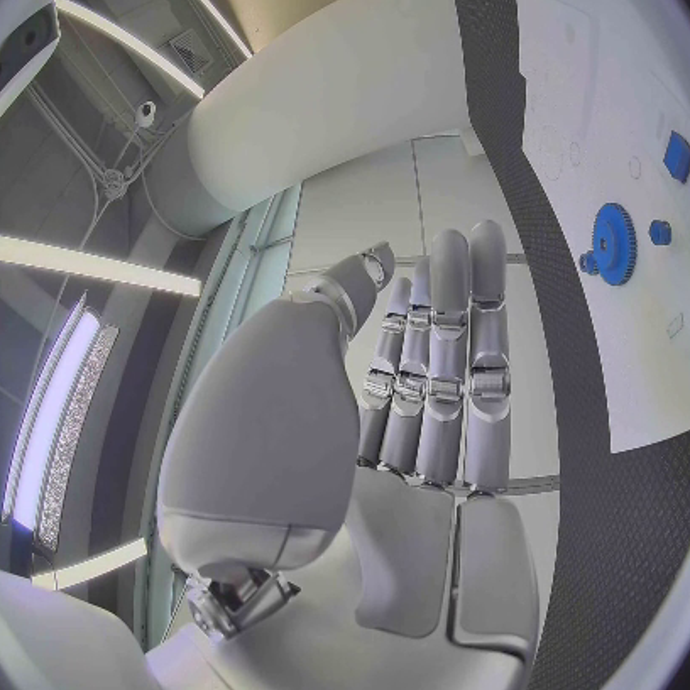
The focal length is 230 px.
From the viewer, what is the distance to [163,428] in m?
1.116

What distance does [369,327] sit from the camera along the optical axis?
42.61 inches

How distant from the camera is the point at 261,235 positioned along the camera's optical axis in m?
1.839

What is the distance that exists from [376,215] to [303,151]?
0.556 meters

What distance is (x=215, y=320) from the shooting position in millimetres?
1505

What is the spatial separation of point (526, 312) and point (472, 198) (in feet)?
2.167

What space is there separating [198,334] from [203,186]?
0.817 m

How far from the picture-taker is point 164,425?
112.7cm

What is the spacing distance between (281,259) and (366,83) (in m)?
1.118

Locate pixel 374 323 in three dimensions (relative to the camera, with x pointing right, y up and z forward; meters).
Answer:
(0.139, 0.080, 1.078)

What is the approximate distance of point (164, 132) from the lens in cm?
120.4

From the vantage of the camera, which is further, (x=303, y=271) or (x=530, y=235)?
(x=303, y=271)

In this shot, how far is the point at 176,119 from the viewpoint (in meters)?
1.277

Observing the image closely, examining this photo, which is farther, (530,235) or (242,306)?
(242,306)

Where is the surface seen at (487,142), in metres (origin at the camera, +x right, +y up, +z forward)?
(0.378, 0.414, 0.441)

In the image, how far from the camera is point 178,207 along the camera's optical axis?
1.273 m

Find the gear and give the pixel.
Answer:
[613, 240]

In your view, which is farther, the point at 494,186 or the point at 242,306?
the point at 242,306
